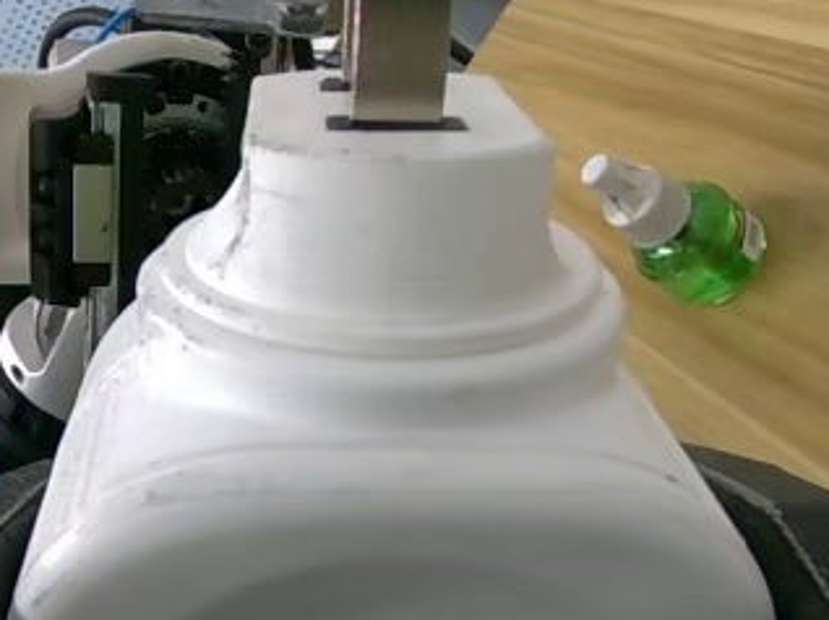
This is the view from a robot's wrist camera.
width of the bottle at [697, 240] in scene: 1.5 inches
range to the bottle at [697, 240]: 15.7 inches
